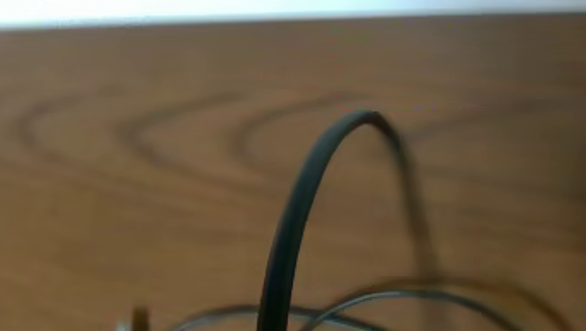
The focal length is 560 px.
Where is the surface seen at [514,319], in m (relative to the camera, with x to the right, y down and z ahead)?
(0.122, 0.085, 0.308)

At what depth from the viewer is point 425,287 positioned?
0.328 metres

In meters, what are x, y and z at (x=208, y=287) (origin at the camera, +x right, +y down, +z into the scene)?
(-0.057, 0.081, 0.363)

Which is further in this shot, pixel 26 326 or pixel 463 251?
pixel 26 326

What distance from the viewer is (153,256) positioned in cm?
38.3

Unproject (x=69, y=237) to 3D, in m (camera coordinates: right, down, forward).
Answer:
(-0.170, 0.055, 0.410)

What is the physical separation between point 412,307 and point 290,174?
12.0 centimetres

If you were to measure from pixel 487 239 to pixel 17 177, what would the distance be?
36.3cm

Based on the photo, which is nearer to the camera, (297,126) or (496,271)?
(496,271)

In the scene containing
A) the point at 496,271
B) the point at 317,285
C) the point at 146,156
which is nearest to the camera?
the point at 496,271

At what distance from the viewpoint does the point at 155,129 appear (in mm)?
429

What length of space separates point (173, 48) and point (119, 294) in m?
0.202

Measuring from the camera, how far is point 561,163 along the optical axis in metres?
0.338

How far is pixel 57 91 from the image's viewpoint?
0.474 m

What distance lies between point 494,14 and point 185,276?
0.271 metres

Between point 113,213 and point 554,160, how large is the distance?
0.299m

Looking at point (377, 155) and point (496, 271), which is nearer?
point (496, 271)

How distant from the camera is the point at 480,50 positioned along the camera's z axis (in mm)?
380

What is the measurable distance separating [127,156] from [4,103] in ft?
0.503

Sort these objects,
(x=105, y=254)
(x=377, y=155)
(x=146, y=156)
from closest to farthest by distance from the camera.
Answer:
(x=377, y=155) < (x=105, y=254) < (x=146, y=156)

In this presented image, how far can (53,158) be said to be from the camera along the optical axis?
1.459ft

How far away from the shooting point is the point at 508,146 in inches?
13.80

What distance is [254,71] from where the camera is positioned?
1.386ft
